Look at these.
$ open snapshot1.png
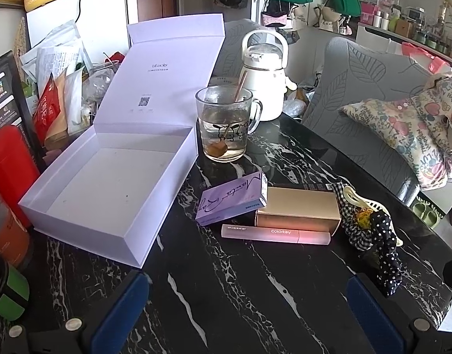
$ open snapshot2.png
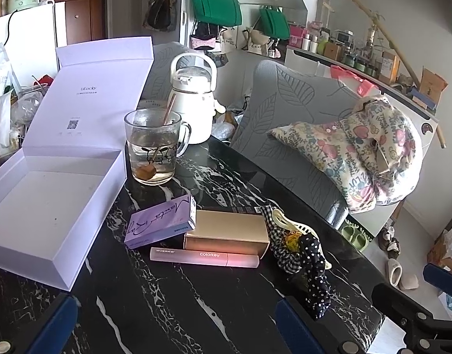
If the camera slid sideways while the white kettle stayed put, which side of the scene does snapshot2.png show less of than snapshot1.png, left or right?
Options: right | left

left

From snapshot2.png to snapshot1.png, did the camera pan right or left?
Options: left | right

left

